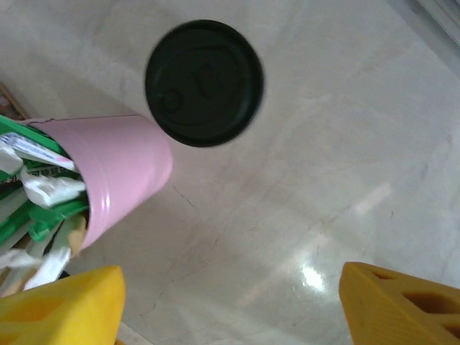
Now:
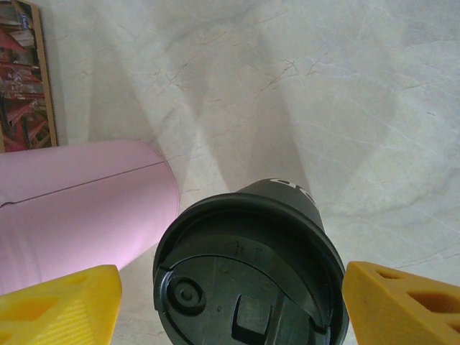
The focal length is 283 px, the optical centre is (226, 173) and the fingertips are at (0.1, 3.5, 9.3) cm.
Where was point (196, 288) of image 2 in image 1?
[176, 93]
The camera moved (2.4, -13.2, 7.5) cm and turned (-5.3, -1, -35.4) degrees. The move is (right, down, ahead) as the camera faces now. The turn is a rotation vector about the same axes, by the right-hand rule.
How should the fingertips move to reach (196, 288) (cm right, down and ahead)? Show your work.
Same point in image 1: (176, 93)
Lens distortion: small
Corrected for the turn = (176, 93) rotated by (5.3, 1, 35.4) degrees = (245, 52)
Parallax in y = 52 - 288 = -236 px
Pixels from centre = 52 - 173 = -121 px
Depth = (focal length · move down - pixels from centre · move ahead) / parallax = (283 · (-13.2) - (-121) · 7.5) / (-236) = (-3735.6 - (-907.5)) / (-236) = -2828.1 / (-236) = 12.0 cm
Right of the camera = (x - centre x) · depth / focal length = (196 - 226) · 12.0 / 283 = -1.3 cm
Down from the camera = (y - centre y) · depth / focal length = (288 - 173) · 12.0 / 283 = 4.9 cm
From the fingertips = (right, down, depth) - fingertips = (-1.3, 4.9, 12.0) - (0.1, 3.5, 9.3) = (-1.4, 1.4, 2.7) cm
Between the fingers? no
